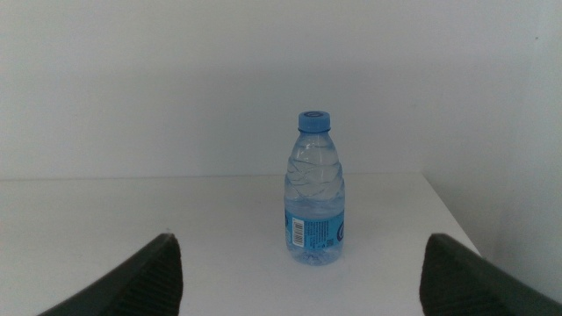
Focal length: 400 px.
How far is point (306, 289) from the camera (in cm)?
39.1
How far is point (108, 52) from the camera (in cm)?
57.3
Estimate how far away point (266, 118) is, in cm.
60.7
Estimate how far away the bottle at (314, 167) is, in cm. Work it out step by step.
Physical size ≈ 16.2 cm
Endpoints: (314, 111), (314, 264)
Size in pixels = 264 - 111 = 153 px
Distance = focal length · physical size / size in pixels = 400 · 16.2 / 153 = 42.4 cm
